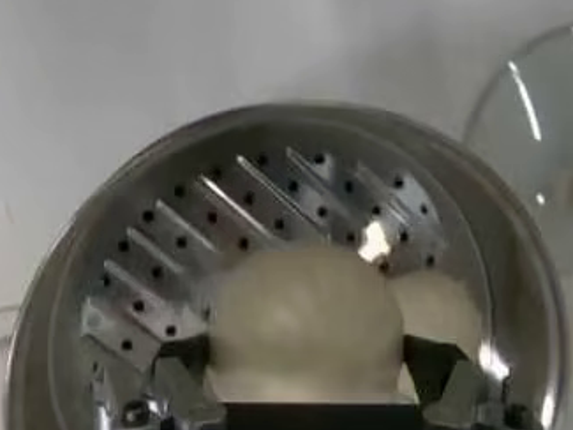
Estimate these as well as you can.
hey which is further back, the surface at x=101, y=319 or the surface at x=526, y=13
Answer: surface at x=526, y=13
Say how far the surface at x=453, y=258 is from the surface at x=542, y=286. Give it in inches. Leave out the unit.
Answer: 2.2
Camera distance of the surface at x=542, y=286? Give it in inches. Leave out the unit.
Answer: 12.7
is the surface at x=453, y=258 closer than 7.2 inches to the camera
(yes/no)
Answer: no
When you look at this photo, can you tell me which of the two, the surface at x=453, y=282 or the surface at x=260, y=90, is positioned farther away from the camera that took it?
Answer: surface at x=260, y=90
